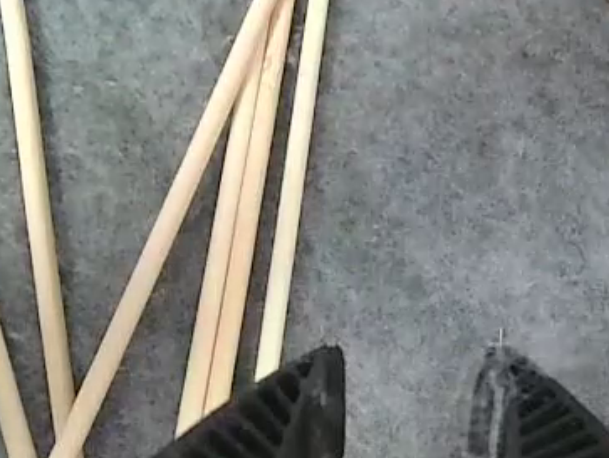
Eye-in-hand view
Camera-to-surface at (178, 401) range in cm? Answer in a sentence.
By my estimate, the surface at (178, 401) is 19 cm from the camera.
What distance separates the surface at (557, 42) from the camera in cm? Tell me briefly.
The surface at (557, 42) sits 22 cm from the camera.
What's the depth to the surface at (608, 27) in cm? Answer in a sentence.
The camera sees the surface at (608, 27) at a depth of 22 cm.
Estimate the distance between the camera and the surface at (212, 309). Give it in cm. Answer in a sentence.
The distance between the lens and the surface at (212, 309) is 19 cm.
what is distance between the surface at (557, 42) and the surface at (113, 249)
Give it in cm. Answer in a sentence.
The direct distance between the surface at (557, 42) and the surface at (113, 249) works out to 14 cm.
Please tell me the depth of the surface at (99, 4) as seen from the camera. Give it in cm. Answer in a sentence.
The estimated depth of the surface at (99, 4) from the camera is 21 cm.
